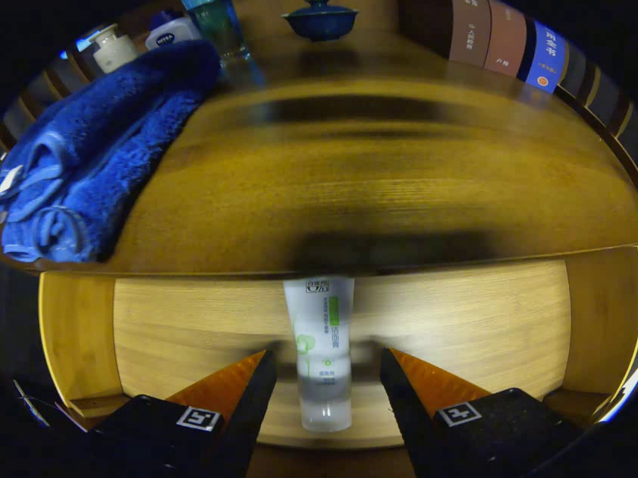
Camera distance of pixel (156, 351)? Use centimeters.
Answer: 16.8 centimeters.
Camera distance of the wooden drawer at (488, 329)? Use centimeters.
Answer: 14.5 centimeters.
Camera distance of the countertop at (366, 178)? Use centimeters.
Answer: 8.7 centimeters.
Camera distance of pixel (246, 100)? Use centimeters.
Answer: 12.0 centimeters.
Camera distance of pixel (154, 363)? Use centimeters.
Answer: 16.4 centimeters.
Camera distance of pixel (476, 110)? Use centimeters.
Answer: 10.0 centimeters.
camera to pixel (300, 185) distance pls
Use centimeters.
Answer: 8.8 centimeters.
